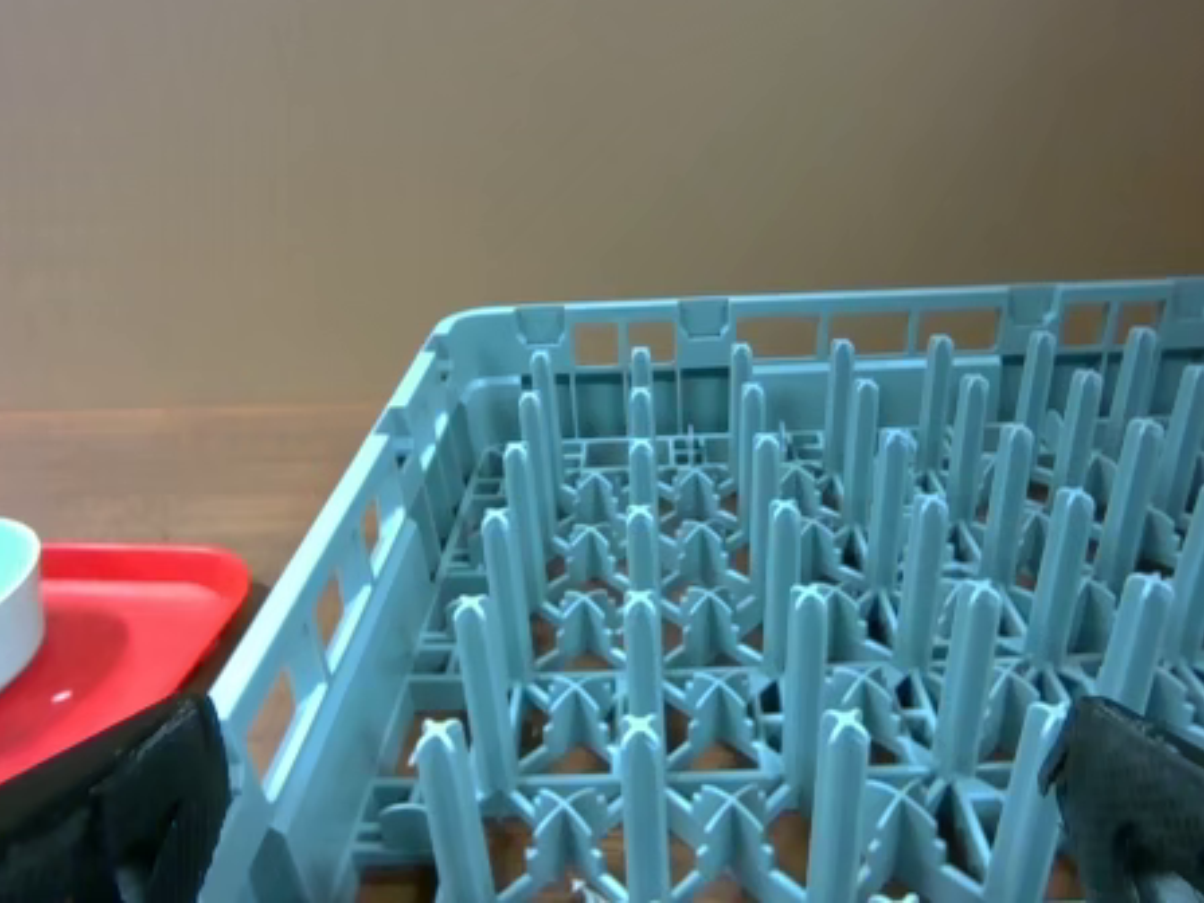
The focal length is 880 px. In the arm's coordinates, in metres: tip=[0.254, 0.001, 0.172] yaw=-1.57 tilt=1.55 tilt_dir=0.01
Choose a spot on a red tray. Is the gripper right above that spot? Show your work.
Red tray: at (141, 603)
Going straight down, the gripper lands: below the image
Offset right in the image ≈ -0.257 m
Offset up in the image ≈ 0.271 m
Image right, in the arm's axes = (cos(yaw), sin(yaw)) = (cos(-1.57), sin(-1.57)) = (0.001, -1.000)
Image up, in the arm's axes = (-sin(yaw), cos(yaw)) = (1.000, 0.001)
Move = offset right · image right + offset up · image up = -0.257 · (0.001, -1.000) + 0.271 · (1.000, 0.001) = (0.271, 0.257) m
Goal = tip + move = (0.254, 0.001) + (0.271, 0.257) = (0.525, 0.258) m
Distance to move = √(0.271² + 0.257²) = 0.373 m
Lined up (within 0.02 m)? 0.373 ≥ 0.02, so no
